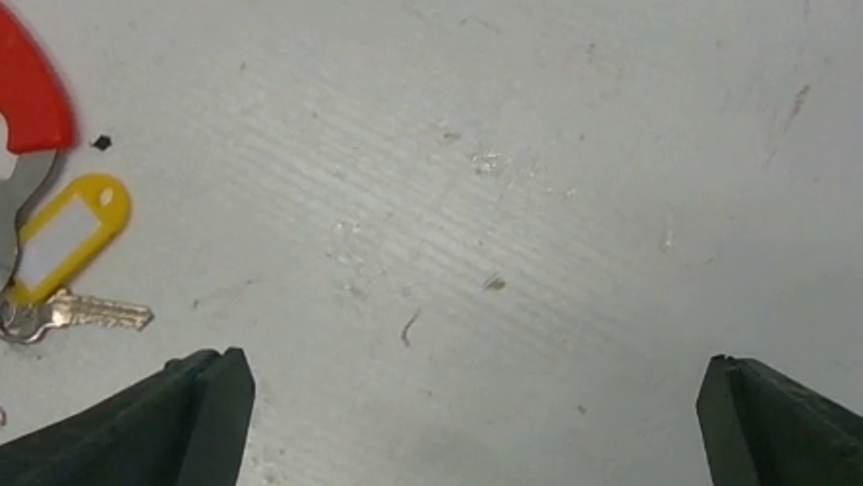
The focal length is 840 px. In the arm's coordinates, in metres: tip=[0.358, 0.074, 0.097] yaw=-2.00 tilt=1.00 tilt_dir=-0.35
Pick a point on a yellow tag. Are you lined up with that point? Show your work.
Yellow tag: pixel (82, 217)
Going straight down, the gripper lands at: (516, 371)
Error right in the picture ≈ -0.135 m
Error up in the picture ≈ 0.046 m
Picture right, in the arm's axes = (cos(yaw), sin(yaw)) = (cos(-2.00), sin(-2.00)) = (-0.416, -0.909)
Picture up, in the arm's axes = (-sin(yaw), cos(yaw)) = (0.909, -0.416)
Move = error right × picture right + error up × picture up = -0.135 × (-0.416, -0.909) + 0.046 × (0.909, -0.416) = (0.098, 0.104) m
New position = tip + move = (0.358, 0.074) + (0.098, 0.104) = (0.456, 0.178) m
Distance to move = √(0.098² + 0.104²) = 0.143 m
Lined up (within 0.02 m)? 0.143 ≥ 0.02, so no
